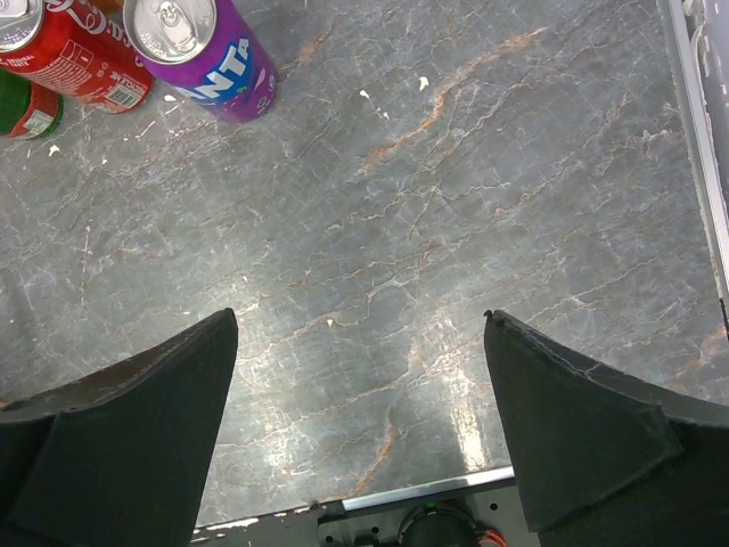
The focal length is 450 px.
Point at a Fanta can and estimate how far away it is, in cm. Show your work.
Position in the image: (205, 51)
Edge pixels: (161, 79), (245, 22)
Apparent size = sqrt((245 - 161)^2 + (79 - 22)^2) = 102 px
Actual size: about 6.2 cm
Depth = focal length * actual size / apparent size = 450 * 6.2 / 102 = 27.4 cm
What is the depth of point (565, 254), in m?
0.352
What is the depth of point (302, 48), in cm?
35.4
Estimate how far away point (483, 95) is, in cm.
34.7
